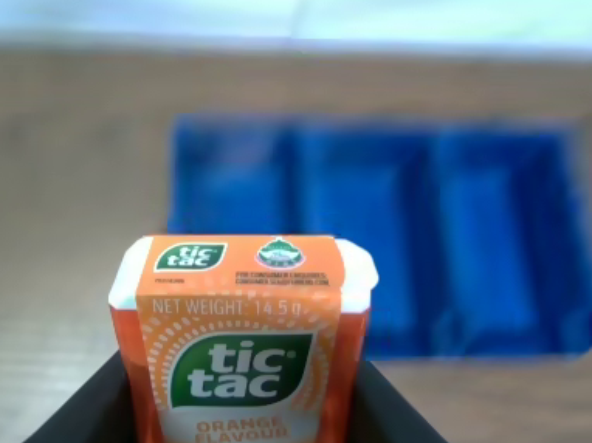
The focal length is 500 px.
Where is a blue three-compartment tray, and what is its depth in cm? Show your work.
Pixel: (450, 195)
Edges: (384, 357), (394, 125)
Apparent size = sqrt((394 - 384)**2 + (357 - 125)**2) = 232 px
Actual size ~ 17.6 cm
Depth = focal length * actual size / apparent size = 500 * 17.6 / 232 = 37.9 cm
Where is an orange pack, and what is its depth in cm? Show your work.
Pixel: (239, 309)
Edges: (121, 353), (358, 353)
Apparent size = 358 - 121 = 237 px
Actual size ~ 3.4 cm
Depth = focal length * actual size / apparent size = 500 * 3.4 / 237 = 7.2 cm
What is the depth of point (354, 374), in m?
0.074
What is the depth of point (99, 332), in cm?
38.7
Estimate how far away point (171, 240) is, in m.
0.078
